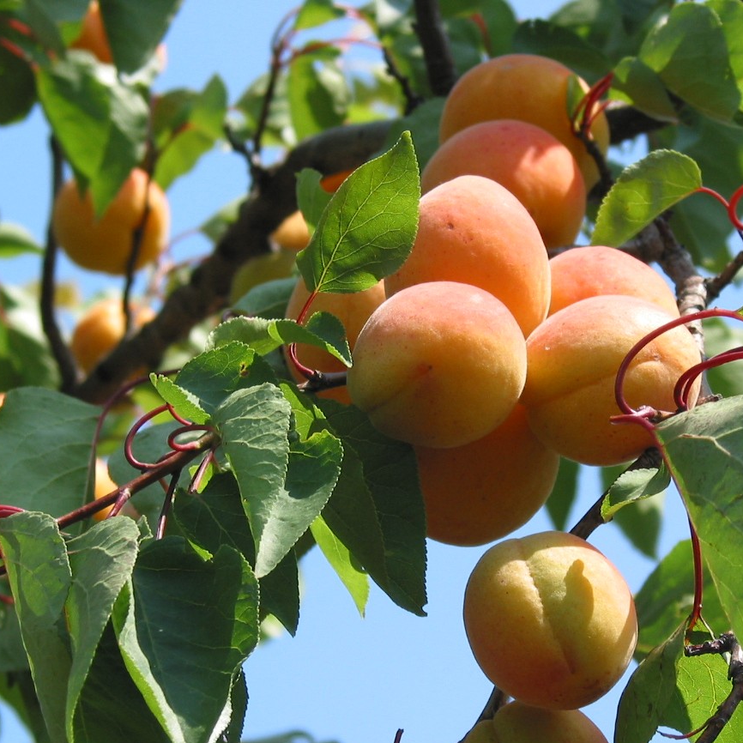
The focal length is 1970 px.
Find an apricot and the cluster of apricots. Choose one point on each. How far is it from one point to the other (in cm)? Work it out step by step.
Apricot: at (593, 372), depth ~ 52.4 cm
Cluster of apricots: at (511, 423), depth ~ 56.0 cm
Gap in the image plane ~ 2.5 cm
Depth gap = 56.0 - 52.4 = 3.6 cm
Straight-line distance = sqrt(gap in the image plane**2 + depth gap**2) = sqrt(2.5**2 + 3.6**2) = 4.4 cm
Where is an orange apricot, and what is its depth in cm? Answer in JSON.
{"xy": [550, 619], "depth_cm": 50.8}
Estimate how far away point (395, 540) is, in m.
0.542
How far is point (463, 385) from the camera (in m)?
0.515
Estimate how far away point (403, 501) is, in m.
0.542
